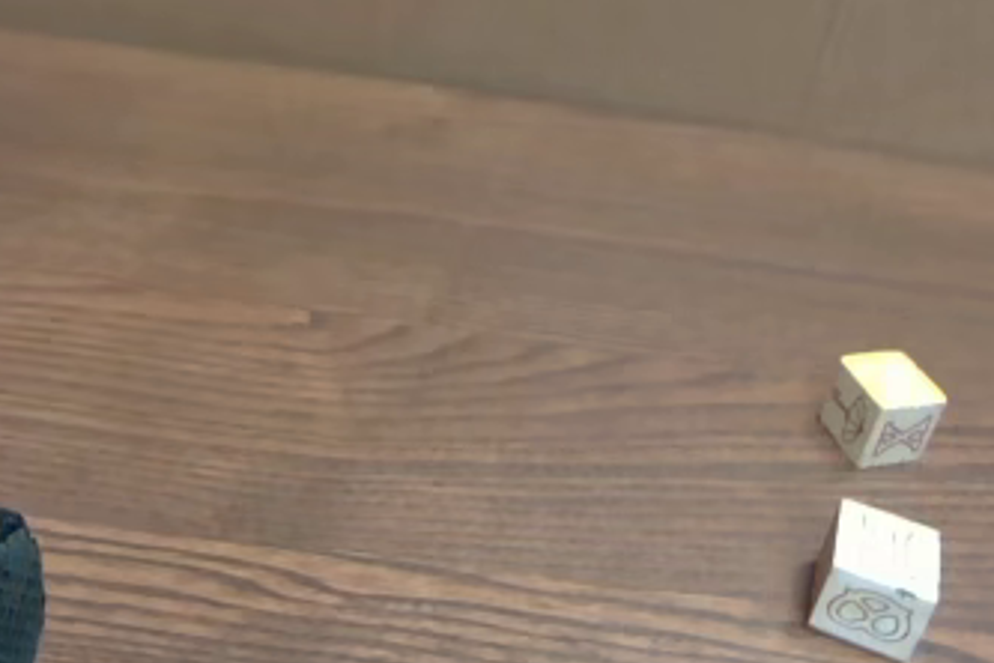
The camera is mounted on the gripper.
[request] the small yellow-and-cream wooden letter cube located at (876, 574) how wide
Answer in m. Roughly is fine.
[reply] Around 0.03m.
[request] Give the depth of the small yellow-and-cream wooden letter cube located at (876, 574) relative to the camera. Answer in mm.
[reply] Around 280mm.
